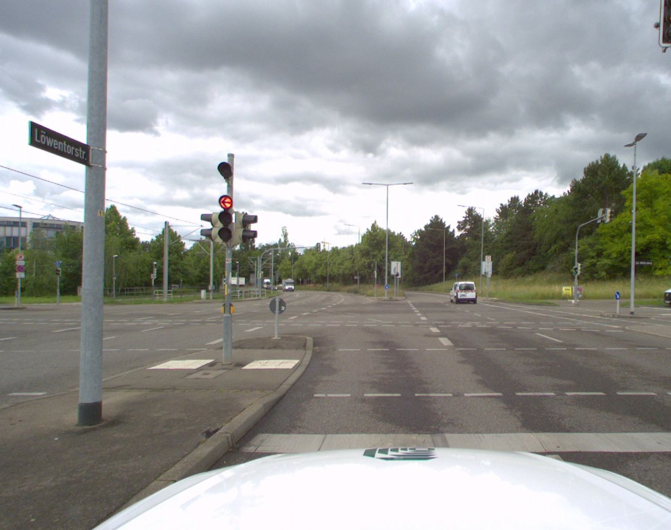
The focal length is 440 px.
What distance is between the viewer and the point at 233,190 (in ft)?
28.3

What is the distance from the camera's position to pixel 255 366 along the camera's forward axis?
8.18 m

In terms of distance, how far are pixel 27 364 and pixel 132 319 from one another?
12.6 meters

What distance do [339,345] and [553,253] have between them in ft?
203

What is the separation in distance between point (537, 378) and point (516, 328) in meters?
7.79

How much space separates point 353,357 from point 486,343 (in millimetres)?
3650

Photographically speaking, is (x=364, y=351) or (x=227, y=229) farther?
(x=364, y=351)

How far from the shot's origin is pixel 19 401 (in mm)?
6367

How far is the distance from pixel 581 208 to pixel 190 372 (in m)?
54.6

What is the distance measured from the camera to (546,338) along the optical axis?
36.5 feet

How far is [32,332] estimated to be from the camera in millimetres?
16703

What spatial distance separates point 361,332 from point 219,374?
6.68 meters

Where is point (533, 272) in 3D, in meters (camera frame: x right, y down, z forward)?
(31.06, 1.22, 64.64)

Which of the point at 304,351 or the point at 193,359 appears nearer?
the point at 193,359

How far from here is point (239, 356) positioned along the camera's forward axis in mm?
9123

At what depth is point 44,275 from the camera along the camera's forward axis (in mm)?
50406

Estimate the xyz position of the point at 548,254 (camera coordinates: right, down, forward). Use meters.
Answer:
(31.96, -1.48, 61.76)

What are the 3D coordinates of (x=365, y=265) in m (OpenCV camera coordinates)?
(4.56, 0.13, 61.64)

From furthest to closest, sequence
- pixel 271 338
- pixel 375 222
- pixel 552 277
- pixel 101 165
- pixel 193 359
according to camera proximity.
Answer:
pixel 375 222
pixel 552 277
pixel 271 338
pixel 193 359
pixel 101 165

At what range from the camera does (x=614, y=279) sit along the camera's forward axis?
44572mm

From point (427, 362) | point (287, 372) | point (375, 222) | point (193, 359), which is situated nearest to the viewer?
point (287, 372)

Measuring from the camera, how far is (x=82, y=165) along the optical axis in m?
4.62

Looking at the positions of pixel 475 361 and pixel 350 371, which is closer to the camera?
pixel 350 371
